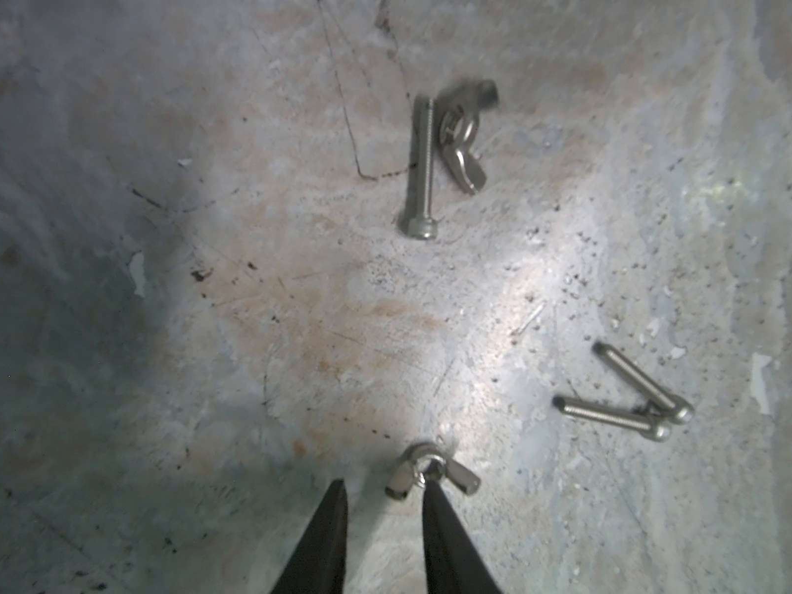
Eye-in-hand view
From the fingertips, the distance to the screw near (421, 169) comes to 86 millimetres.
